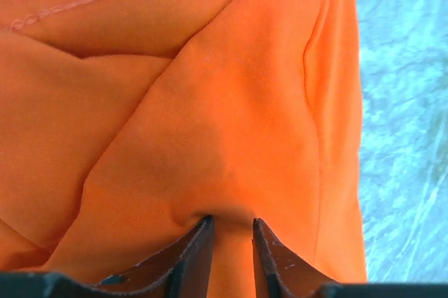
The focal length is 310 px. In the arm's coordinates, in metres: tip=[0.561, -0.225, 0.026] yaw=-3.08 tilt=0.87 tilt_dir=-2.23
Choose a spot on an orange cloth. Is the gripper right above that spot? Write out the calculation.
Orange cloth: at (229, 155)
Where the gripper would land: (230, 224)
Offset right in the image ≈ -0.003 m
Offset up in the image ≈ 0.034 m
Image right, in the arm's axes = (cos(yaw), sin(yaw)) = (cos(-3.08), sin(-3.08)) = (-0.998, -0.062)
Image up, in the arm's axes = (-sin(yaw), cos(yaw)) = (0.062, -0.998)
Move = offset right × image right + offset up × image up = -0.003 × (-0.998, -0.062) + 0.034 × (0.062, -0.998) = (0.005, -0.034) m
Target = tip + move = (0.561, -0.225) + (0.005, -0.034) = (0.566, -0.259) m
Distance to move = √(0.005² + (-0.034)²) = 0.034 m
Lined up (within 0.02 m)? 0.034 ≥ 0.02, so no
